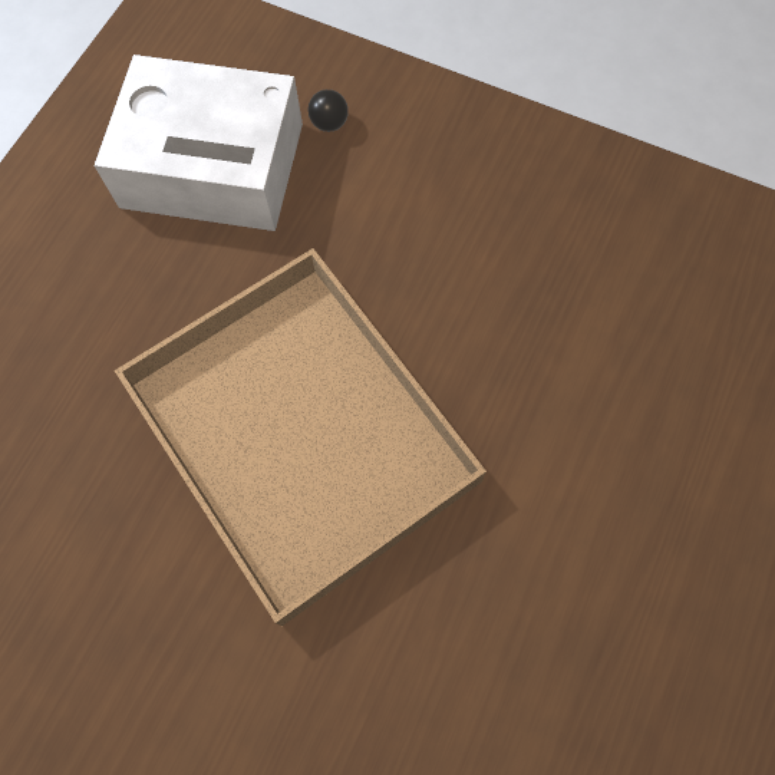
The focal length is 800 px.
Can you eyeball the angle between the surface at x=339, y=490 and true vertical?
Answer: 90°
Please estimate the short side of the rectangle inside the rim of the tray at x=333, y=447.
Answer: 19 cm
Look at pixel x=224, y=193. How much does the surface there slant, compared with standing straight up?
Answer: 0°
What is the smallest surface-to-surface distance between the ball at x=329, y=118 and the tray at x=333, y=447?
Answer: 15 cm
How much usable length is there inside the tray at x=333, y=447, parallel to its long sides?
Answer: 24 cm
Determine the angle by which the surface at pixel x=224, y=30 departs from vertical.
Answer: 90°
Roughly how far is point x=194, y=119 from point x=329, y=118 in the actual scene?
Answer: 13 cm
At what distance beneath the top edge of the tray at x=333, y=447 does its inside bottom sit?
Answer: 3 cm
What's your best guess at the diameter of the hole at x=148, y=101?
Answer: 4 cm
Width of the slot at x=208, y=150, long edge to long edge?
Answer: 2 cm
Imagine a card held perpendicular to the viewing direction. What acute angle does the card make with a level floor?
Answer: 20°
